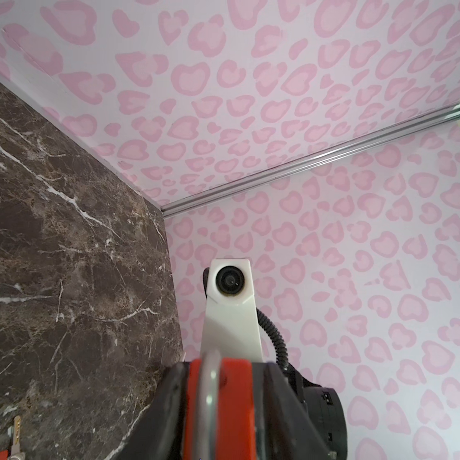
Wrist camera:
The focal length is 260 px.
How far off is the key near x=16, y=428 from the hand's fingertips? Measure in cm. The separation between the fingertips and the key near x=16, y=428 measures 30.0 cm.
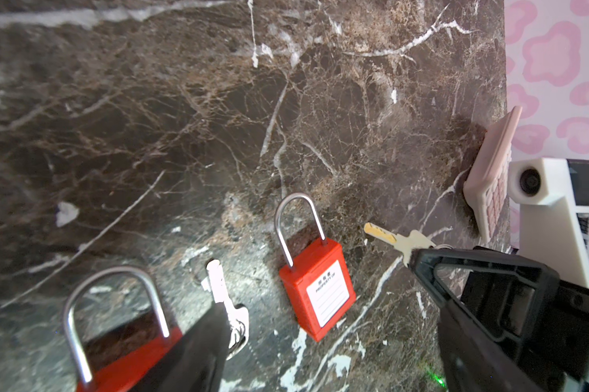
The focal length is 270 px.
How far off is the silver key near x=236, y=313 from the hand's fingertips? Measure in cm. The separation between the fingertips and the silver key near x=236, y=313 measures 8.3 cm.
